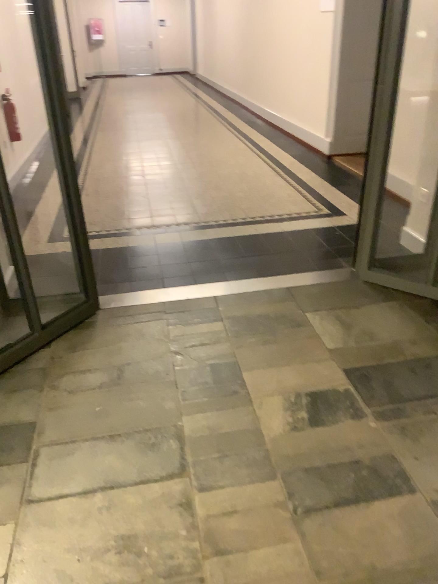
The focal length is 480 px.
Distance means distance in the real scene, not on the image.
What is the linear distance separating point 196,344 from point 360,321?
0.89m

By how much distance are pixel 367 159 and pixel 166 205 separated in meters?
2.12

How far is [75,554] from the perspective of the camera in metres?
1.48

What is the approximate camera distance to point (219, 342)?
247 centimetres

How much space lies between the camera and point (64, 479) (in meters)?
1.74

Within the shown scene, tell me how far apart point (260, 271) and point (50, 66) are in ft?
5.57

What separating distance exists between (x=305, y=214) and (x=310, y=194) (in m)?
0.53

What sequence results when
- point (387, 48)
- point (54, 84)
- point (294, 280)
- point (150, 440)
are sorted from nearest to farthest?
point (150, 440) → point (54, 84) → point (387, 48) → point (294, 280)

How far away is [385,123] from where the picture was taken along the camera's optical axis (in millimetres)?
2615

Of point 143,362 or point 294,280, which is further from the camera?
point 294,280

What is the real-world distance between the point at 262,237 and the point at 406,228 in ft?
3.42

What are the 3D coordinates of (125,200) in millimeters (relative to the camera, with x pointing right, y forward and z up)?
(-862, 4500, 791)

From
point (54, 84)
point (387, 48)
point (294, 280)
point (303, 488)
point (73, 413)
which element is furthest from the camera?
point (294, 280)

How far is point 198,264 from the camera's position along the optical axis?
3285 millimetres

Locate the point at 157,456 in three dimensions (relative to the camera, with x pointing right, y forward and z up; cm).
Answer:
(-23, 182, -64)

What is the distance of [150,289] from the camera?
2.95 metres

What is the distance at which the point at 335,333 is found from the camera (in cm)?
250

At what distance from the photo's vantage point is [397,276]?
3000 mm

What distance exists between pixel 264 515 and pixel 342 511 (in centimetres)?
26

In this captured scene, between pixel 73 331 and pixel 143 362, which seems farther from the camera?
pixel 73 331

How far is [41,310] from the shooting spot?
2.65m

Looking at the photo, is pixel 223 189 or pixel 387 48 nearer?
pixel 387 48

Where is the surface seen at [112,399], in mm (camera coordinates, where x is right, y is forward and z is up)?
(-463, 2104, -495)
